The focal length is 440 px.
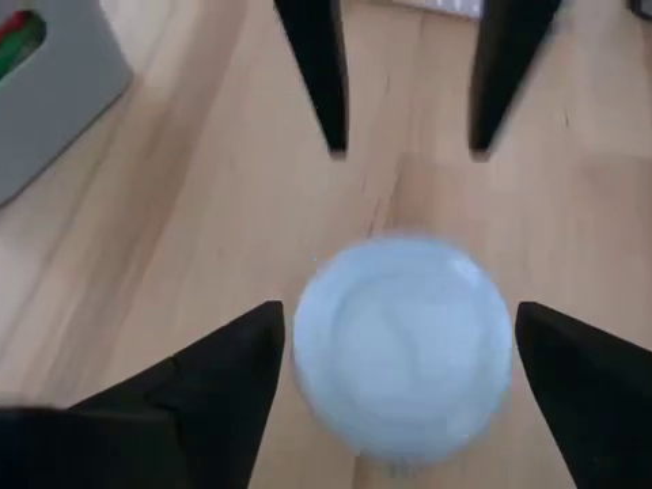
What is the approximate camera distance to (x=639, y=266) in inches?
7.65

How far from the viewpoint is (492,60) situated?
89 mm

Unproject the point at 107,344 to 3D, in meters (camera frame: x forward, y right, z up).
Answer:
(0.205, -0.097, -0.045)

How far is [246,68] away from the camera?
10.53 inches

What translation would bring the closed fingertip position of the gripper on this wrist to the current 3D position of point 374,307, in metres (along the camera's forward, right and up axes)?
(-0.018, -0.010, 0.007)

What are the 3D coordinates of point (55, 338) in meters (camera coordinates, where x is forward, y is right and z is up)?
(0.208, -0.122, -0.043)

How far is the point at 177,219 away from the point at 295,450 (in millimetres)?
125

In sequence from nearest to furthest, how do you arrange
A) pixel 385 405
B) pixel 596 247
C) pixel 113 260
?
pixel 385 405 → pixel 596 247 → pixel 113 260

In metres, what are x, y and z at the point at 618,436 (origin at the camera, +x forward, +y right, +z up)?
(0.066, 0.047, -0.031)

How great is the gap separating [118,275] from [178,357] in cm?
15.9

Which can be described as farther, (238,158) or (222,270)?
(238,158)

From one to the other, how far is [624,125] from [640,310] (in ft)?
0.347

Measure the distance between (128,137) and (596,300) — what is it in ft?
0.839

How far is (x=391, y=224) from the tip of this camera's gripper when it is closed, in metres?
0.112

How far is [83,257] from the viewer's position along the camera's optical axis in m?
0.225

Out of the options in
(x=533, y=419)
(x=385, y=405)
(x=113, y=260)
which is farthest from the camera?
(x=113, y=260)

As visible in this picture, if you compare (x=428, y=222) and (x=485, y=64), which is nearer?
(x=485, y=64)

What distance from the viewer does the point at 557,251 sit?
201mm

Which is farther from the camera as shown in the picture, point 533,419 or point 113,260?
point 113,260

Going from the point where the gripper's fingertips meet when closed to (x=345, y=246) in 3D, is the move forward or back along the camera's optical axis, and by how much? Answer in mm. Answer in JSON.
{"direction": "forward", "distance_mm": 105}

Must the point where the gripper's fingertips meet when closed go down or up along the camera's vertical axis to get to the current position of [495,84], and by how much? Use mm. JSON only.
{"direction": "up", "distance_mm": 54}

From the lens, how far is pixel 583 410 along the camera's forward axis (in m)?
0.076

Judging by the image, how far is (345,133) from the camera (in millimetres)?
104

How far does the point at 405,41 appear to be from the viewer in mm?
266

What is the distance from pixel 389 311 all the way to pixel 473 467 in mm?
118

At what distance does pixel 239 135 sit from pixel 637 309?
0.217m

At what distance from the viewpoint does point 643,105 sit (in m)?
0.231
